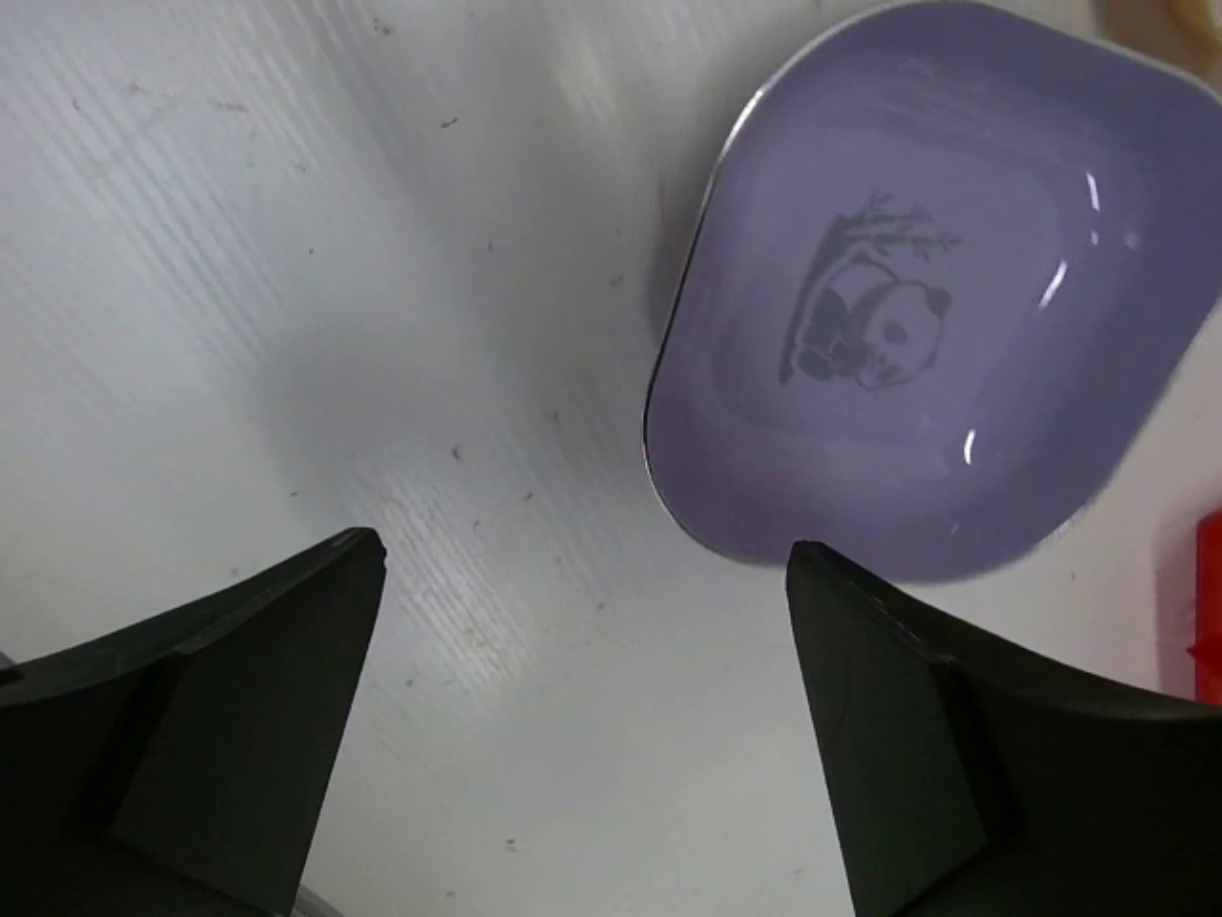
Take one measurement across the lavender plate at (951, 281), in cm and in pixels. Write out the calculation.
Physical size: about 13.6 cm
Opposite edges: (698, 233), (1170, 374)
Size in pixels = sqrt((1170 - 698)^2 + (374 - 233)^2) = 493 px
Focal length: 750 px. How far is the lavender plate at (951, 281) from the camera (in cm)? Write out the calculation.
Depth = focal length * physical size / size in pixels = 750 * 13.6 / 493 = 20.7 cm
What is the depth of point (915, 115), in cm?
18.9
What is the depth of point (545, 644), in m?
0.264
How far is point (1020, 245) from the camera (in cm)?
21.3
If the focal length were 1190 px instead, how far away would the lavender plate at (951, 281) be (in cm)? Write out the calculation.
Depth = focal length * physical size / size in pixels = 1190 * 13.6 / 493 = 32.8 cm
